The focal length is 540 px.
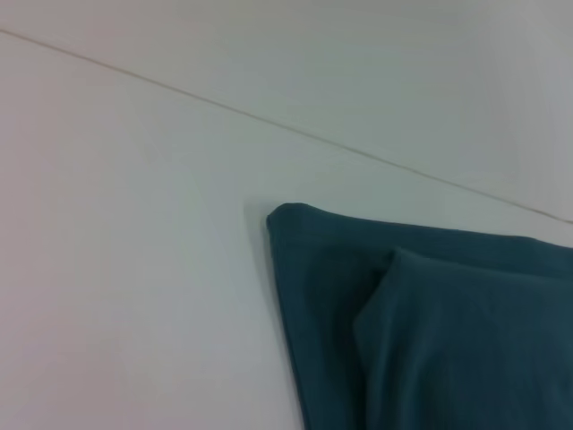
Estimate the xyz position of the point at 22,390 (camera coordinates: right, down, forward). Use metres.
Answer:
(-0.082, 0.055, 0.176)

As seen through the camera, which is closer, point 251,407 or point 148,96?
point 251,407

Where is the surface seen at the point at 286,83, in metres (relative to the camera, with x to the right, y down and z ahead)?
(0.003, -0.084, 0.342)

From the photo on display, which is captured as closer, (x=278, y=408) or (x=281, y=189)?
(x=278, y=408)

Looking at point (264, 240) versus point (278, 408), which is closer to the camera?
point (278, 408)

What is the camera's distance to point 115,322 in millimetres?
202

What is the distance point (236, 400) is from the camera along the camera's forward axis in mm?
203

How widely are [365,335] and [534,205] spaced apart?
0.672 feet

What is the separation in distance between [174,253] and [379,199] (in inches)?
5.14

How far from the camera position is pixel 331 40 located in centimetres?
39.9

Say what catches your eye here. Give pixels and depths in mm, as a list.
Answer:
- shirt [430, 332]: 256 mm

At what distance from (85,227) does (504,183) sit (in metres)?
0.28

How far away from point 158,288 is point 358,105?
0.20 metres

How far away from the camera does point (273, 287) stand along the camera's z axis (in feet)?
0.79

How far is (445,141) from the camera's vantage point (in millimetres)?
379

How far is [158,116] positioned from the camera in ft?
0.91

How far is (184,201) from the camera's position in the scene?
250 millimetres

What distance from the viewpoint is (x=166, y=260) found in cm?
22.7
